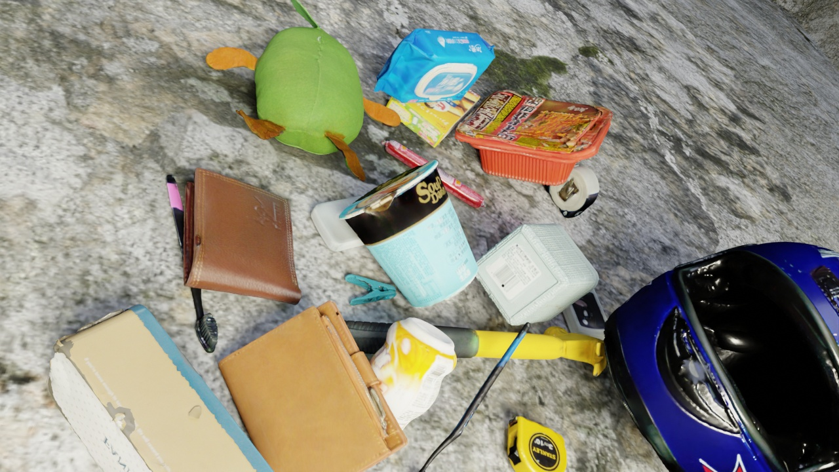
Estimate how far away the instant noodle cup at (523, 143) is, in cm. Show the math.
Opposite edges: (456, 127), (598, 151)
True span ~ 19.5 cm
Apparent span = sqrt((598 - 456)**2 + (151 - 127)**2) = 144 px
Focal length ~ 600 px
Depth = focal length * true span / apparent span = 600 * 19.5 / 144 = 81.2 cm
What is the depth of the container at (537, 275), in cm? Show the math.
Opposite edges: (492, 301), (575, 242)
True span ~ 10.9 cm
Apparent span = sqrt((575 - 492)**2 + (301 - 242)**2) = 102 px
Depth = focal length * true span / apparent span = 600 * 10.9 / 102 = 64.1 cm
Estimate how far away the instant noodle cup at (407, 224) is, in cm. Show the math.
Opposite edges: (384, 182), (448, 298)
True span ~ 13.1 cm
Apparent span = sqrt((448 - 384)**2 + (298 - 182)**2) = 132 px
Depth = focal length * true span / apparent span = 600 * 13.1 / 132 = 59.5 cm
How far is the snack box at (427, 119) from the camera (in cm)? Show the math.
Opposite edges: (387, 101), (478, 101)
True span ~ 12.7 cm
Apparent span = 478 - 387 = 91 px
Depth = focal length * true span / apparent span = 600 * 12.7 / 91 = 83.7 cm
